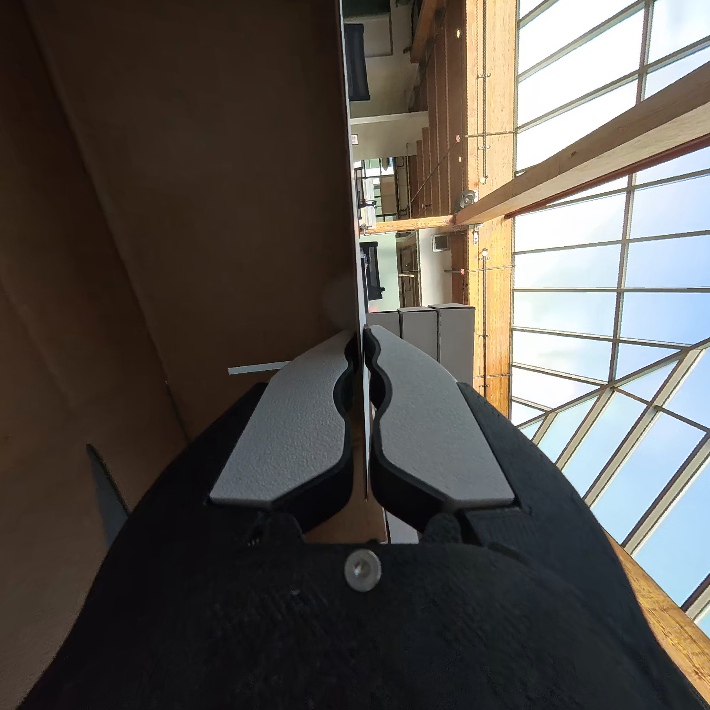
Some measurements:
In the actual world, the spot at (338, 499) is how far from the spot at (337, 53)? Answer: The segment joining the spot at (338, 499) and the spot at (337, 53) has a length of 0.138 meters.
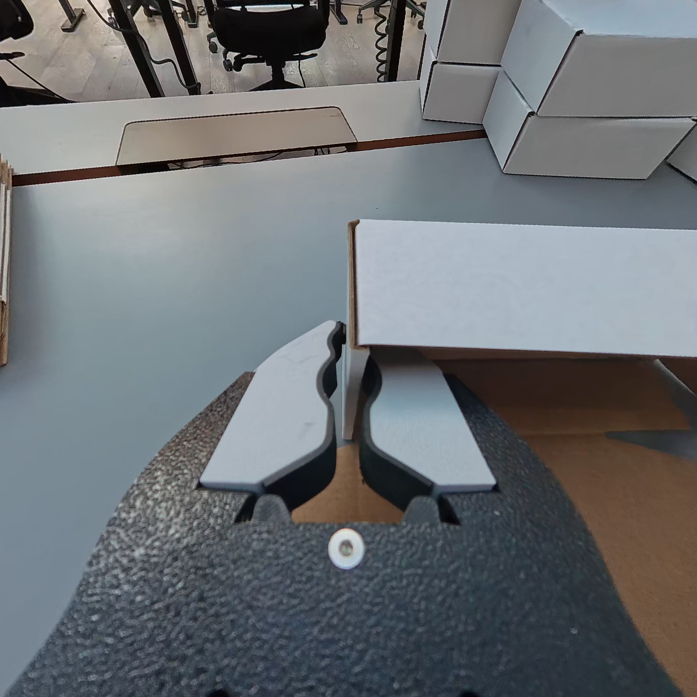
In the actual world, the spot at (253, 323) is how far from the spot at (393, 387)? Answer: The segment joining the spot at (253, 323) and the spot at (393, 387) has a length of 0.144 meters.
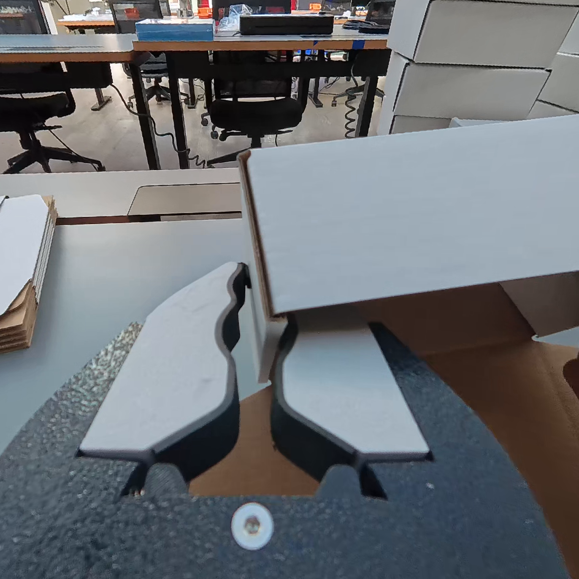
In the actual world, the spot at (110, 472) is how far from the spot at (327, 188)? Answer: The segment joining the spot at (110, 472) and the spot at (327, 188) has a length of 0.084 meters.
